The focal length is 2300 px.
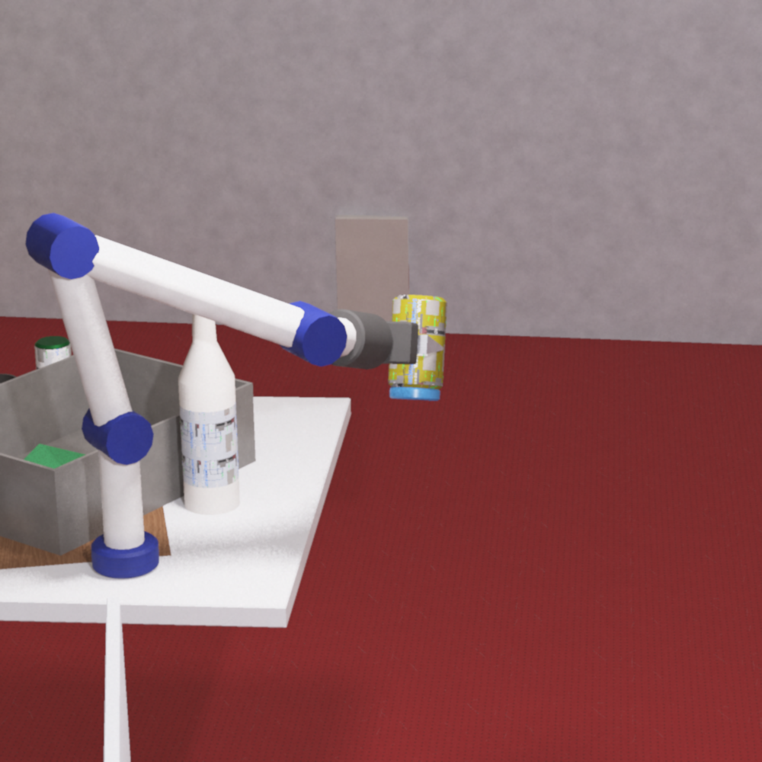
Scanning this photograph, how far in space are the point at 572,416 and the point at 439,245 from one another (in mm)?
784

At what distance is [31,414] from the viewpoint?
3350 millimetres

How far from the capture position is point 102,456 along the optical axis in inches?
114.65

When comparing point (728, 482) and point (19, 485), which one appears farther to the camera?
point (728, 482)

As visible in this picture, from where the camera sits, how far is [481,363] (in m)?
6.157

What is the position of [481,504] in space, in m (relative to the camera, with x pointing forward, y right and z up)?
(5.254, 0.229, -0.283)

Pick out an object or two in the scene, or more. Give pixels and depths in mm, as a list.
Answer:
- jar (427, 365): 3108 mm

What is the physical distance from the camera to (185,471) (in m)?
3.134

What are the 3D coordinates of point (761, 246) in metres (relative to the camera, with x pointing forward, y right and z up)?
(6.162, 1.021, 0.361)

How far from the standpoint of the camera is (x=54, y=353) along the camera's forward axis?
3405 mm

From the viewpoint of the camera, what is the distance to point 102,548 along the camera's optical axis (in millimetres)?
2951

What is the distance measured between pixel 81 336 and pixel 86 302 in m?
0.046

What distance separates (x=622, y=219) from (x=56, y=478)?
344.3 centimetres

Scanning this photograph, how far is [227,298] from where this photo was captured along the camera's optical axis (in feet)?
9.331

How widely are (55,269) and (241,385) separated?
0.569m

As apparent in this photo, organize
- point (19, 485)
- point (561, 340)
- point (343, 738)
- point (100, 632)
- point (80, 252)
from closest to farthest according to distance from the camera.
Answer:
point (80, 252) < point (19, 485) < point (343, 738) < point (100, 632) < point (561, 340)

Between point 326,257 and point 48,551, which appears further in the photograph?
point 326,257

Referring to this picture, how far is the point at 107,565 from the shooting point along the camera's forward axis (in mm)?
2939
